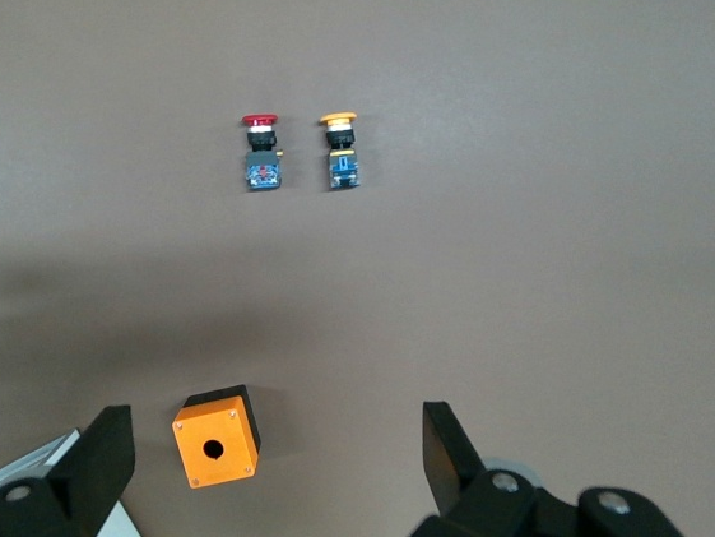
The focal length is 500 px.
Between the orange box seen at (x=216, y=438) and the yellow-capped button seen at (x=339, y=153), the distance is 32.4 cm.
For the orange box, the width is 7.9 cm.
